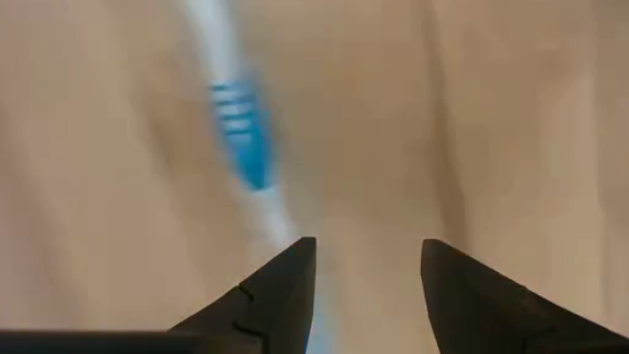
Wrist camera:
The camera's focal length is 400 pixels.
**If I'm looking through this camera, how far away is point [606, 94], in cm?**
approximately 11.8 cm

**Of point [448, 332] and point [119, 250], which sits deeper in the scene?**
point [119, 250]

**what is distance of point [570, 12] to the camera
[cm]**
approximately 11.3 cm

